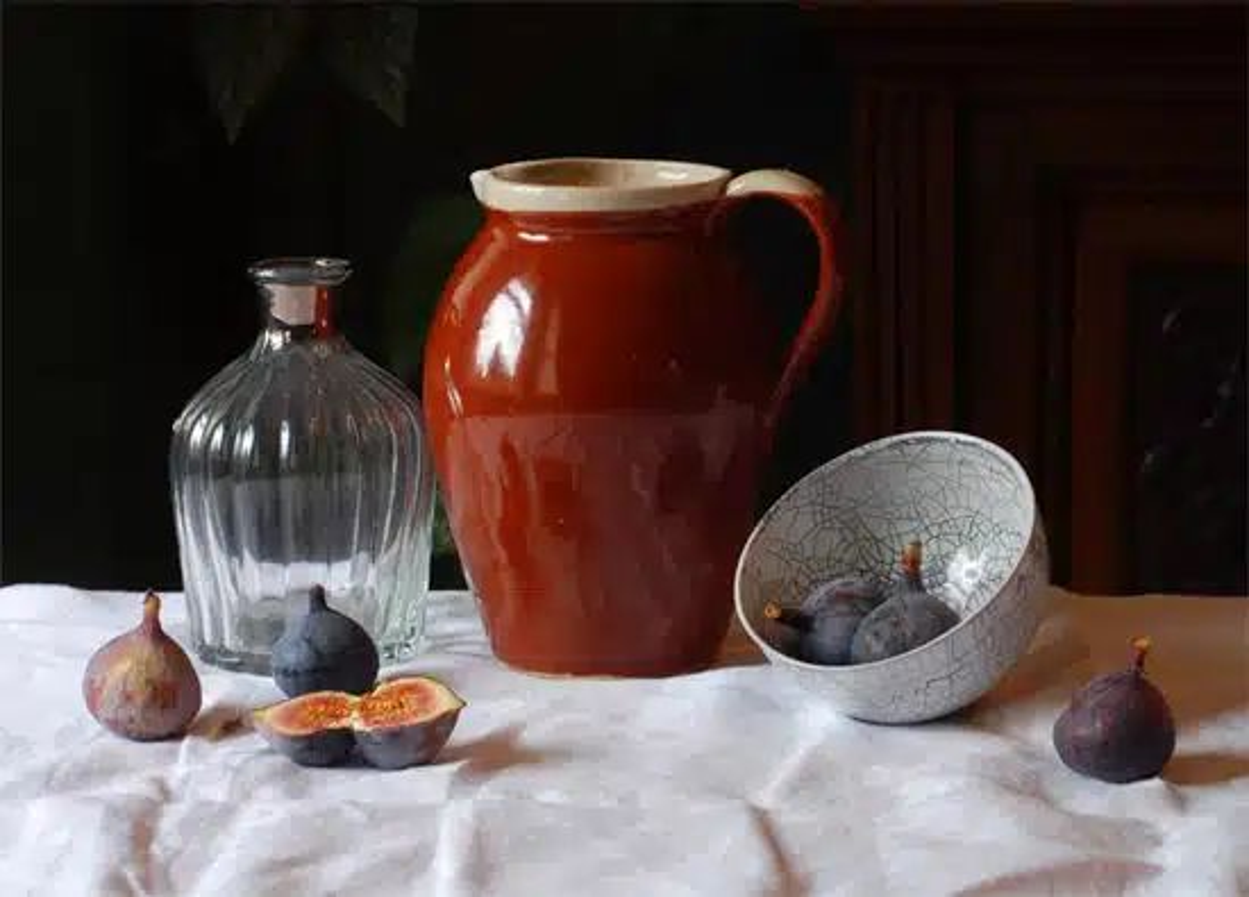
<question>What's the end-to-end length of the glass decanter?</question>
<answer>About 0.19 m, I think.</answer>
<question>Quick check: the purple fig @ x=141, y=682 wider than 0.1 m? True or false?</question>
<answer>False.</answer>
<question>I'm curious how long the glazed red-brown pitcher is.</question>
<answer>It's 0.23 m long.</answer>
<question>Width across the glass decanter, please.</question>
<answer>0.12 m or so.</answer>
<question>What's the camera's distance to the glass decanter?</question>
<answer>Approximately 1.52 m.</answer>
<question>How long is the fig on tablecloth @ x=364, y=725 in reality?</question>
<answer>Probably 0.08 m.</answer>
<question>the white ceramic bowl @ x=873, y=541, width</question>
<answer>Somewhere near 0.14 m.</answer>
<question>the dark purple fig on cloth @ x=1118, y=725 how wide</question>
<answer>Around 0.05 m, I'd say.</answer>
